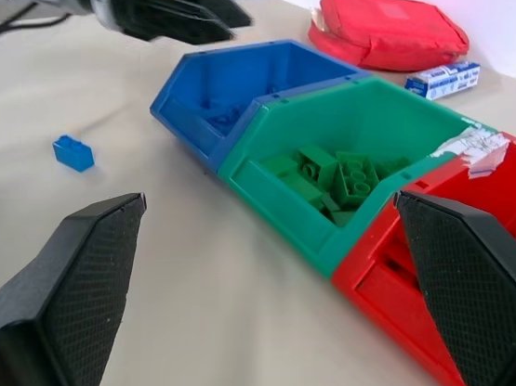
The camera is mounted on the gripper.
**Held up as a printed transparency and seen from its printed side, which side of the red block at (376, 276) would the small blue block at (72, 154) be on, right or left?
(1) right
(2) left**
(2) left

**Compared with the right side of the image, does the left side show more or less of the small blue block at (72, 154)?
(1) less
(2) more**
(2) more

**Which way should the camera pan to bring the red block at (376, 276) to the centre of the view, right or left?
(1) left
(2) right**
(2) right

